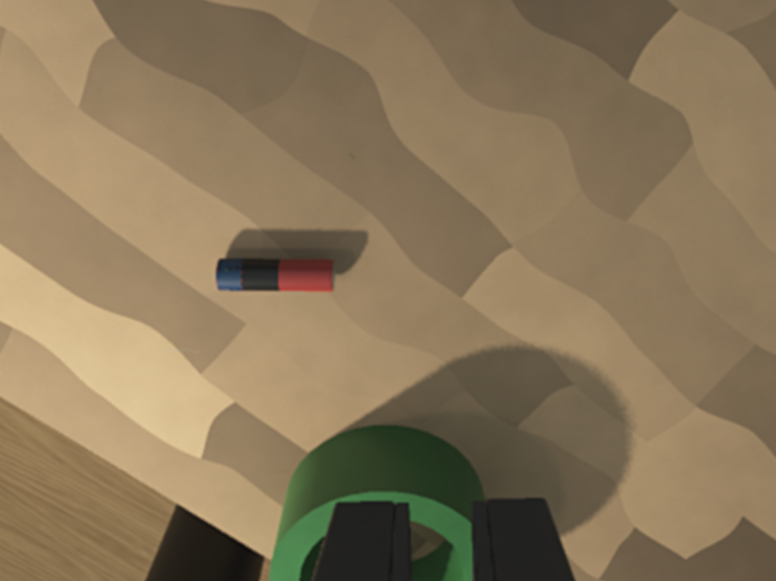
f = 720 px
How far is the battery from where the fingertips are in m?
0.230
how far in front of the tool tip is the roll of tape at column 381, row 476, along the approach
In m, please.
0.189
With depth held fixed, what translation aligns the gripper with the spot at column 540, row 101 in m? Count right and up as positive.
0.046, 0.012
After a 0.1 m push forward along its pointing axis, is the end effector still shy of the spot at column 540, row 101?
yes
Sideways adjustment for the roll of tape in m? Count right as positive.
-0.021
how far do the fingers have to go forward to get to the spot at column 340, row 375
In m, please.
0.227
